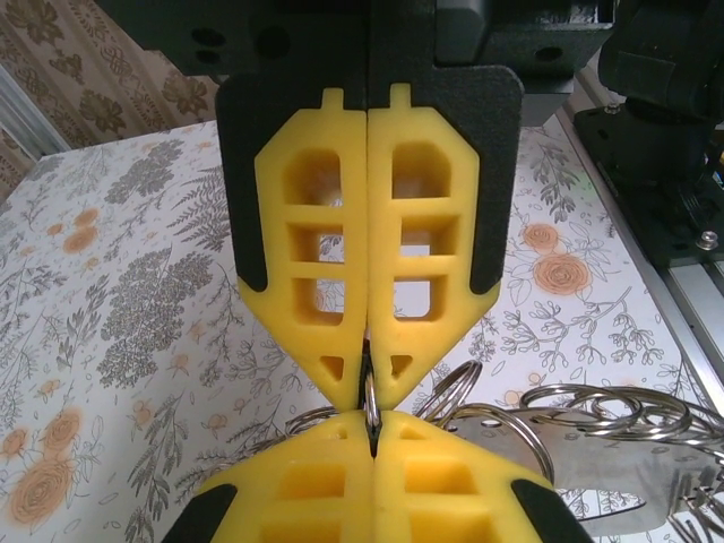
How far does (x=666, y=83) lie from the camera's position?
274 mm

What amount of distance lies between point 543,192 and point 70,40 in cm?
64.1

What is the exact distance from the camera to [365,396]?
0.300ft

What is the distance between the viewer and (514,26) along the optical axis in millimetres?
91

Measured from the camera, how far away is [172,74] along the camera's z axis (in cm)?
62.5

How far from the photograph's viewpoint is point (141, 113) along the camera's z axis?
67.2 cm

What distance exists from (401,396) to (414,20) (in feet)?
0.23

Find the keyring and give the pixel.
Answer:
(372,397)

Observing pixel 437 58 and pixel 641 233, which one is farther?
pixel 641 233

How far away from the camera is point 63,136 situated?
703 mm

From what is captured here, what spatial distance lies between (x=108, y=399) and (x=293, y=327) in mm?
328

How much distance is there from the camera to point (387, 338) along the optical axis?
0.09m

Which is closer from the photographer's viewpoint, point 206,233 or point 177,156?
point 206,233

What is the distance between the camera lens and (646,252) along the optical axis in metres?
0.32

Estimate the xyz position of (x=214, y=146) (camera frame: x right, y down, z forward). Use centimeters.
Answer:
(-19.5, -16.2, 56.4)

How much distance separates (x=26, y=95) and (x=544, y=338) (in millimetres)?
780

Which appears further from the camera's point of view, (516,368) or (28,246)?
(28,246)

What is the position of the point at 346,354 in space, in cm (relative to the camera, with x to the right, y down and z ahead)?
(-0.4, 1.7, 8.9)
